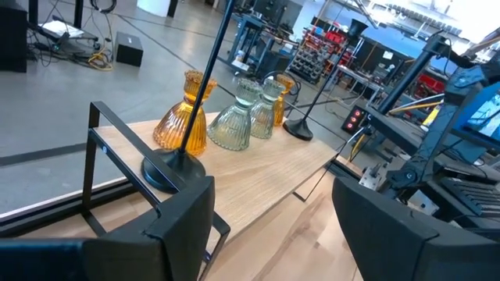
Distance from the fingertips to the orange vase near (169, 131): 9.8 inches.
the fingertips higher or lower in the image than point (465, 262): Higher.
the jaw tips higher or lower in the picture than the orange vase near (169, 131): Lower.
